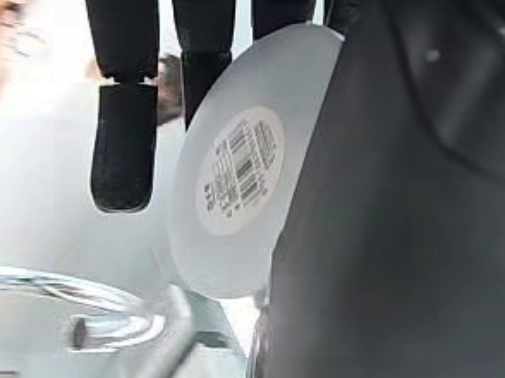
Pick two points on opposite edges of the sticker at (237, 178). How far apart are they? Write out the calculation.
Real size ≈ 3.1 cm
Edge pixels: (224, 233), (256, 107)
Size in the image = √((256 − 224)² + (233 − 107)²) = 130 px
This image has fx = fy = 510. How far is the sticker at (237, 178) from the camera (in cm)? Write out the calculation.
Distance from the camera = focal length × real size / size in the image = 510 × 3.1 / 130 = 12.2 cm
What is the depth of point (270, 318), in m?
0.072
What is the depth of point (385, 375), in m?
0.062
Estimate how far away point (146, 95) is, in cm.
14.1
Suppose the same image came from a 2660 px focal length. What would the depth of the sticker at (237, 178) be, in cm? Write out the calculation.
Distance from the camera = focal length × real size / size in the image = 2660 × 3.1 / 130 = 63.4 cm
